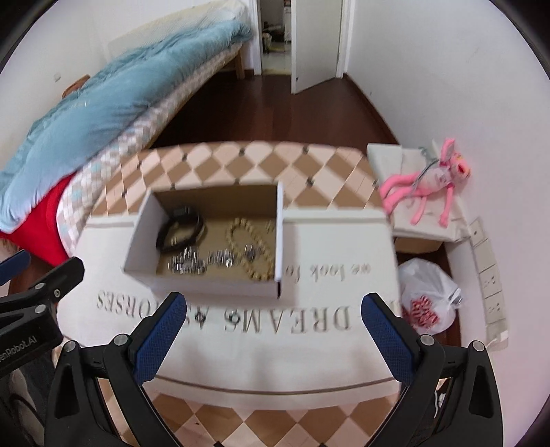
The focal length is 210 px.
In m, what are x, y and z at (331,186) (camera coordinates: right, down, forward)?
(0.097, -0.079, 0.339)

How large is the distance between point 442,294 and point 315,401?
0.568 m

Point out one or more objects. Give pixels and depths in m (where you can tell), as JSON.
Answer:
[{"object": "black band", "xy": [180, 229]}, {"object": "white plastic bag", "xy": [430, 296], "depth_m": 0.500}, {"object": "blue quilt", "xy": [103, 103]}, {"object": "silver chain", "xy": [201, 263]}, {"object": "pink plush toy", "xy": [426, 186], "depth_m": 0.613}, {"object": "gold bead bracelet", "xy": [253, 244]}]

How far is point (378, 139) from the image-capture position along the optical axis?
1165 millimetres

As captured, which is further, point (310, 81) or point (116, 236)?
point (310, 81)

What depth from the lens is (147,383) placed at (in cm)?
18.8

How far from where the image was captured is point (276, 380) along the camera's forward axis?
0.200 m

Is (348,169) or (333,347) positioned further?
(348,169)

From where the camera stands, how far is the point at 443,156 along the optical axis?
0.548 metres

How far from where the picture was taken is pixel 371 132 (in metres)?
1.207

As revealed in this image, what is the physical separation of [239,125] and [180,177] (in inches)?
41.85

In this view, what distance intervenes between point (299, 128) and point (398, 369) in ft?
4.456

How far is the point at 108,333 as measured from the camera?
218mm

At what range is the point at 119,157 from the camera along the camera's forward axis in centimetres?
44.4

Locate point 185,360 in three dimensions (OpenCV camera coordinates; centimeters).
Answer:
(-10.8, 15.5, 21.0)

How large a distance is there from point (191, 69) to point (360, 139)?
40.93 inches

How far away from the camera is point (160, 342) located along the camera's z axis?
75 mm

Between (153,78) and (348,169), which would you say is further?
(153,78)
